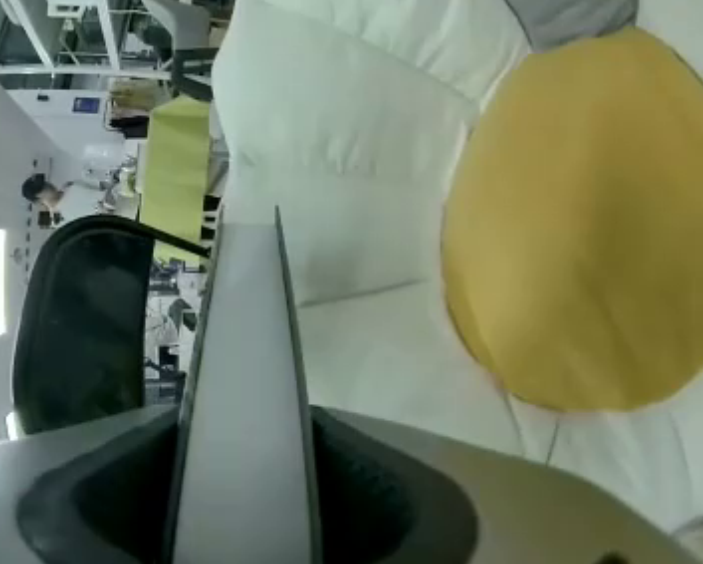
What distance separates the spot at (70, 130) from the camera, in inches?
roughly 118.3 inches
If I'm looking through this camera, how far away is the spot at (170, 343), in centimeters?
roughly 345.6 centimeters
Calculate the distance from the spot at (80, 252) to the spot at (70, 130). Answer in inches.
roughly 204.7 inches
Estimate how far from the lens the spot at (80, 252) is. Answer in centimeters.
roughly 34.2 centimeters
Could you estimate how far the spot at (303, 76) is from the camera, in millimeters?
roughly 341 millimeters
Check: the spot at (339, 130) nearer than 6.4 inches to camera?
no
